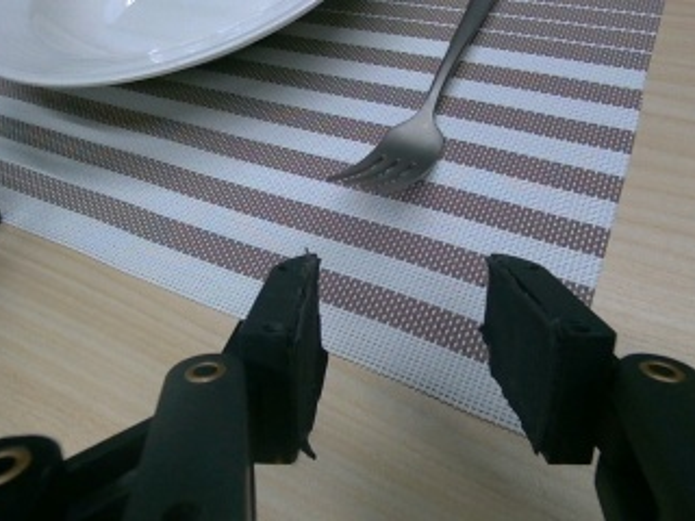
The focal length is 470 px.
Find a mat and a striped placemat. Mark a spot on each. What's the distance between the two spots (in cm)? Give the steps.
Mat: pixel (511, 153), depth ≈ 17.2 cm
Striped placemat: pixel (229, 174), depth ≈ 18.7 cm
Difference across the image ≈ 10.7 cm
Depth difference = 18.7 - 17.2 = 1.5 cm
Total distance = √(difference across the image² + depth difference²) = √(10.7² + 1.5²) = 10.8 cm
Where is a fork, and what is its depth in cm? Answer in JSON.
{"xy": [424, 120], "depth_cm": 18.3}
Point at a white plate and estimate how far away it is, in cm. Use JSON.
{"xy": [109, 44], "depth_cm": 23.3}
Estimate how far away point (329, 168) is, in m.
0.181
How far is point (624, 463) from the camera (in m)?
0.063
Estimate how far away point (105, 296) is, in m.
0.165
